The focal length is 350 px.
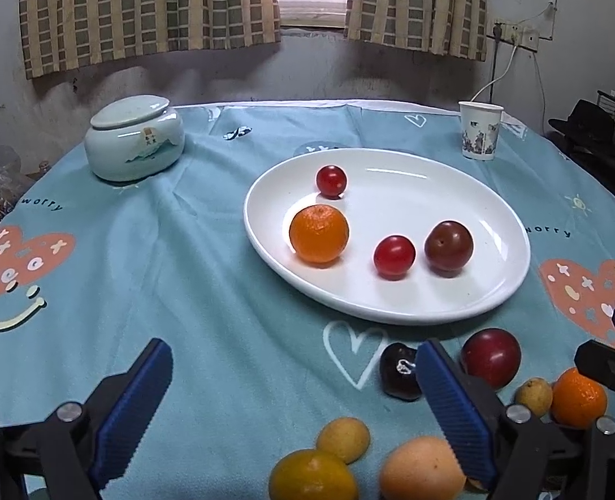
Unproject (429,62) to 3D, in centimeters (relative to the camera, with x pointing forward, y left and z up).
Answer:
(99.2, -41.6, 62.4)

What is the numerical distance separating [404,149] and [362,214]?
199 mm

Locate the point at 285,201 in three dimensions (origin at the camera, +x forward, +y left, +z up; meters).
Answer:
(0.331, 0.021, 0.047)

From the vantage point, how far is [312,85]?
3.383ft

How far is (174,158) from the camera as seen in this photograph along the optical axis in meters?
0.410

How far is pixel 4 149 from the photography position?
27.25 inches

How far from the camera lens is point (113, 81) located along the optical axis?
0.934 meters

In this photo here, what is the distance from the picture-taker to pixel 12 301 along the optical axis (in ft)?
0.703

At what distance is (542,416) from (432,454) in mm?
91

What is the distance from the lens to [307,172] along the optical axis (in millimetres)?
362

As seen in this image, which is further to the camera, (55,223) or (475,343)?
(55,223)

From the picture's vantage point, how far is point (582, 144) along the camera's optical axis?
0.909m

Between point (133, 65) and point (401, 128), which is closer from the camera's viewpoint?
point (401, 128)

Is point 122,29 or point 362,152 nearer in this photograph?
point 362,152

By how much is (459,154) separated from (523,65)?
937 millimetres

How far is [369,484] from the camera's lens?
0.149 meters

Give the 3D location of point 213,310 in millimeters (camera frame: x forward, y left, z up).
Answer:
(234, 65, -42)

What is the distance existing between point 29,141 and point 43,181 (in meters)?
1.002

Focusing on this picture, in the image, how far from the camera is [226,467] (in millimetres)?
152

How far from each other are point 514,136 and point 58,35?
1.275m

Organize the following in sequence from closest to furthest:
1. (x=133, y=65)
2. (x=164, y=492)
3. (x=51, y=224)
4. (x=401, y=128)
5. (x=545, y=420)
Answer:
(x=164, y=492) < (x=545, y=420) < (x=51, y=224) < (x=401, y=128) < (x=133, y=65)

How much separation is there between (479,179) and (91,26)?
3.704ft

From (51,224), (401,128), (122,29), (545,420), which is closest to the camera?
(545,420)
